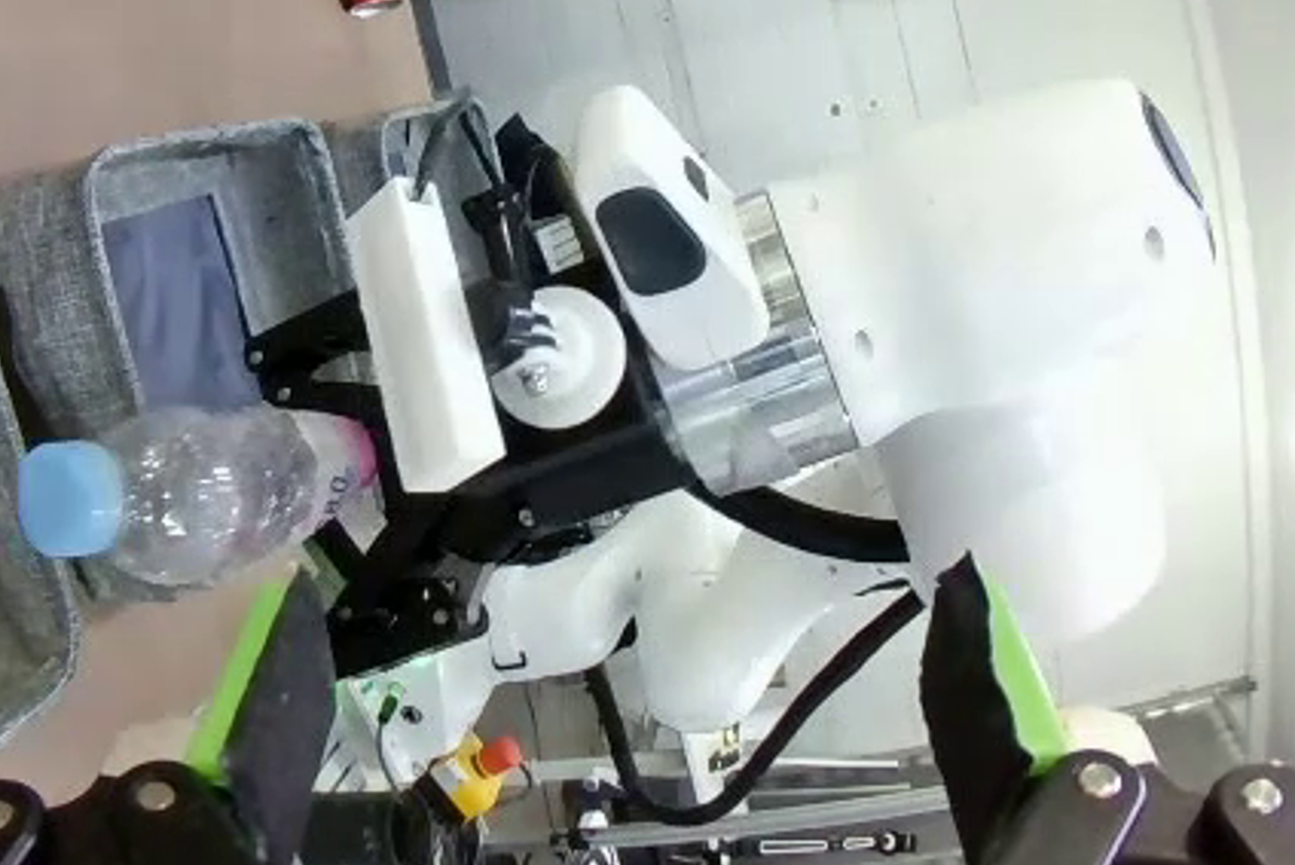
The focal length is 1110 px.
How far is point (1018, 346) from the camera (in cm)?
29.7
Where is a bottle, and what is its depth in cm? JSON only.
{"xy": [184, 496], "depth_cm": 31.2}
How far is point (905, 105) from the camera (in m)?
3.440
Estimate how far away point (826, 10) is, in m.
3.455
